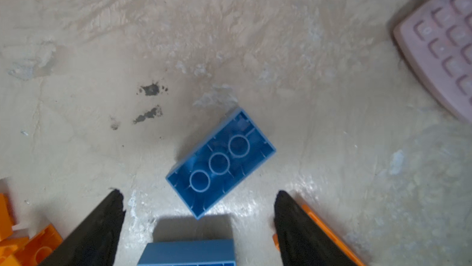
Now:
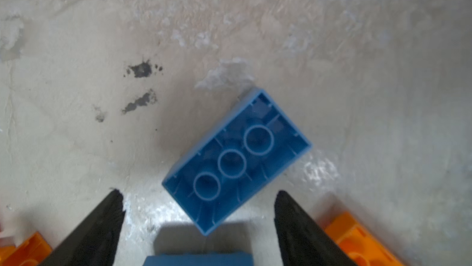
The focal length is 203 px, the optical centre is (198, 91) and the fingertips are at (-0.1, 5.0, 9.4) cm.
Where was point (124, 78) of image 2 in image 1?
[136, 95]
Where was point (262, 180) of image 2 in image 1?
[240, 176]
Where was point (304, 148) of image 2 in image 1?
[271, 153]
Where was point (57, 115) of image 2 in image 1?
[77, 123]
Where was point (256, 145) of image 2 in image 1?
[237, 150]
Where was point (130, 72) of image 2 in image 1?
[142, 91]
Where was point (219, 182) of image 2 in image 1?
[209, 178]
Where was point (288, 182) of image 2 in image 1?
[261, 179]
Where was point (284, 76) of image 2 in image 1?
[260, 100]
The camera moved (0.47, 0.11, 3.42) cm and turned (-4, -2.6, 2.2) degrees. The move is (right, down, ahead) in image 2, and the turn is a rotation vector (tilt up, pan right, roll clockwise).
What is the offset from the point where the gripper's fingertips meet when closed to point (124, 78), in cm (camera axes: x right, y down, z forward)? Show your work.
Same point in image 1: (136, 95)
Lens distortion: small
Without the rotation = (136, 95) rotated by (4, 2.6, -2.2) degrees = (146, 83)
Disparity in x = 146 − 124 = 22 px
Pixels from centre = 146 − 198 = -52 px
Depth = (focal length × move right − pixels from centre × move ahead) ÷ disparity = (203 × 0.47 − (-52) × 3.42) ÷ 22 = (95.41 − (-177.84)) ÷ 22 = 273.25 ÷ 22 = 12.4 cm
Right of the camera = (x − centre x) × depth ÷ focal length = (124 − 198) × 12.4 ÷ 203 = -4.5 cm
Down from the camera = (y − centre y) × depth ÷ focal length = (78 − 91) × 12.4 ÷ 203 = -0.8 cm
Offset = (right, down, depth) − fingertips = (-4.5, -0.8, 12.4) − (-0.1, 5.0, 9.4) = (-4.4, -5.8, 3.0) cm
Would the fingertips close on that exact spot? no
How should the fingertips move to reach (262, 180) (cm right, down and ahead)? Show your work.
Same point in image 1: (240, 176)
Lens distortion: small, but non-square pixels can throw off triangulation
Depth ≈ 9.1 cm
Right of the camera ≈ 2.9 cm
Down from the camera ≈ 3.8 cm
Offset = (right, down, depth) − fingertips = (2.9, 3.8, 9.1) − (-0.1, 5.0, 9.4) = (3.0, -1.2, -0.3) cm
Would the fingertips close on that exact spot? maybe
